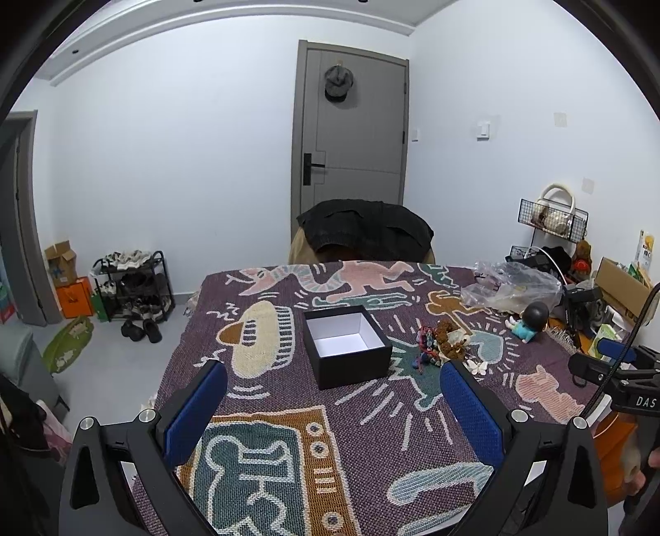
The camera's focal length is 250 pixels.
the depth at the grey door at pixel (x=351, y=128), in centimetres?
Around 157.7 cm.
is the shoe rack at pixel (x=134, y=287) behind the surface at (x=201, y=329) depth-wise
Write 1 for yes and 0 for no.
1
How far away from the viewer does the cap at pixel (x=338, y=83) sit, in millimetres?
The depth is 1298 mm.
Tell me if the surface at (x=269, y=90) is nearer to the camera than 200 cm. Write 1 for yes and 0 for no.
1
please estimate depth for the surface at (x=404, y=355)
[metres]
0.398 m.
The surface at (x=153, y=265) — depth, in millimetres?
I'd say 1483 mm.
